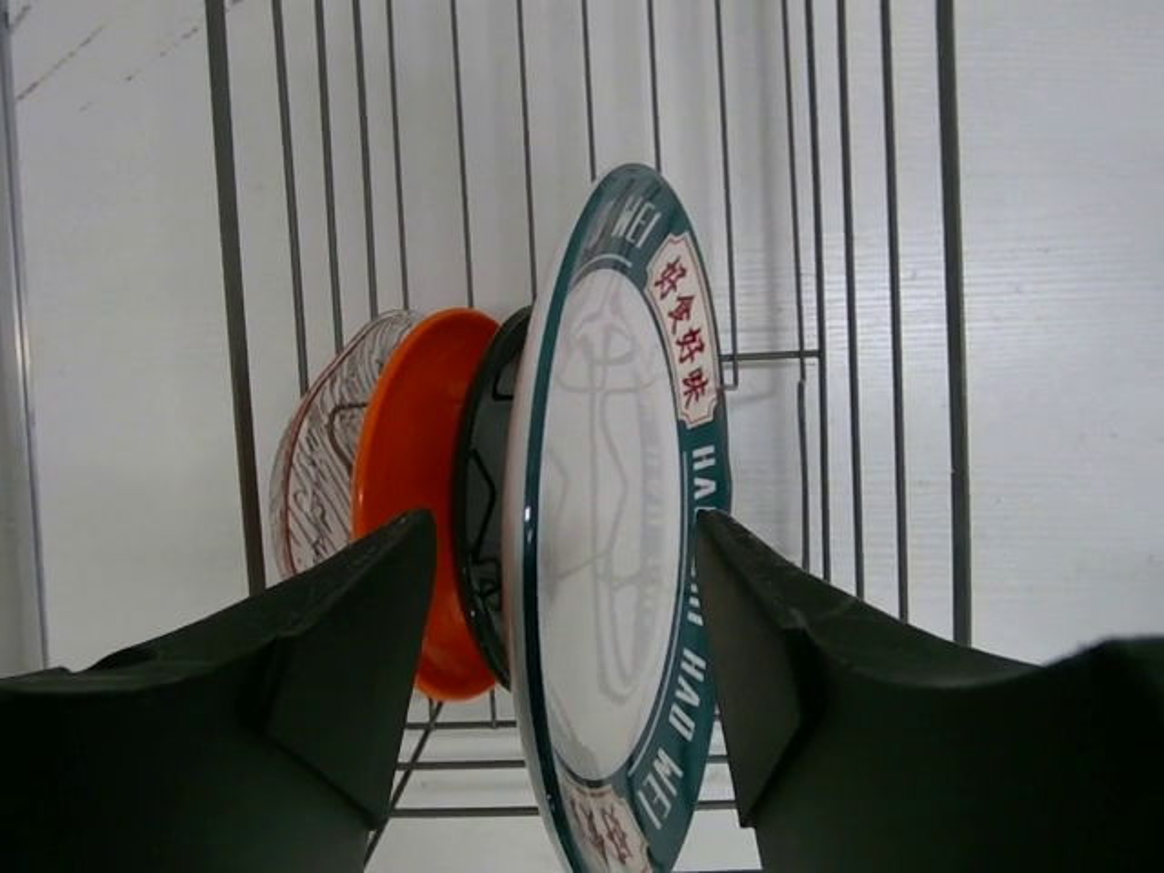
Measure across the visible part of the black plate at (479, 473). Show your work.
Real size ≈ 9.8 cm
Edges: (478, 643), (494, 338)
Size in the image = √((494 - 478)² + (643 - 338)²) = 305 px
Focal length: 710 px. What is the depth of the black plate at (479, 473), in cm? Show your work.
Distance from the camera = focal length · real size / size in the image = 710 · 9.8 / 305 = 22.8 cm
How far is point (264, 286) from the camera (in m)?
0.357
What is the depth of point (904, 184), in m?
0.343
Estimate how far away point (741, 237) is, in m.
0.347
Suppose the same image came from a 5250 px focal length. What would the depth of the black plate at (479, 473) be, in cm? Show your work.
Distance from the camera = focal length · real size / size in the image = 5250 · 9.8 / 305 = 168.7 cm
